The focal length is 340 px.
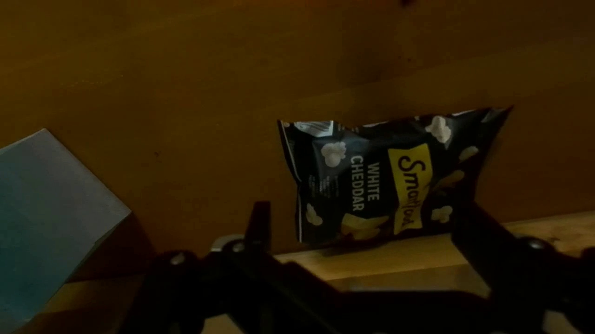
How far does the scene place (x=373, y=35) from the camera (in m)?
0.246

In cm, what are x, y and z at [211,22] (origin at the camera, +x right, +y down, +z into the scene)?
(-6.6, -10.9, 25.4)

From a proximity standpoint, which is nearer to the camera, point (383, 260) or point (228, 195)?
point (383, 260)

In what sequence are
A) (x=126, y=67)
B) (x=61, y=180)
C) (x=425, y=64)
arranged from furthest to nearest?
(x=61, y=180)
(x=126, y=67)
(x=425, y=64)

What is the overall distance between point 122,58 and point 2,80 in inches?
4.50

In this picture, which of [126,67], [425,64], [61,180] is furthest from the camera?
[61,180]

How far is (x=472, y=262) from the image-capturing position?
0.143m

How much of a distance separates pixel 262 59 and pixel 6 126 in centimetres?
24.7

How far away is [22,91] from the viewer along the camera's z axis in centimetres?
29.4

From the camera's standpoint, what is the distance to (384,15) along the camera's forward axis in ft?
0.788

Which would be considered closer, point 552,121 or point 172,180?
point 552,121

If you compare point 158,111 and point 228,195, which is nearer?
point 158,111

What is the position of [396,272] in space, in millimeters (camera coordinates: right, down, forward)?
(75, 80, 264)

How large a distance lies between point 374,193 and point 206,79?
0.525 ft

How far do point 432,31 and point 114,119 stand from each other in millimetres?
266

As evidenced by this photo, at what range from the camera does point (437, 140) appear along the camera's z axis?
241 mm

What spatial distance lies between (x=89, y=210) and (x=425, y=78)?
0.307 m

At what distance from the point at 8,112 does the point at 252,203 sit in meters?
0.231

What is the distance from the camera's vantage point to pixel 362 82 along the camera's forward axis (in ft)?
0.858

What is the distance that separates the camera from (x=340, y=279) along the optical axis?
26.9 cm

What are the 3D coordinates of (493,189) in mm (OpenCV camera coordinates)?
(164, 18, 289)

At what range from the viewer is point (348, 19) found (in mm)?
243

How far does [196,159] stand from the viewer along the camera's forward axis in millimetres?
305
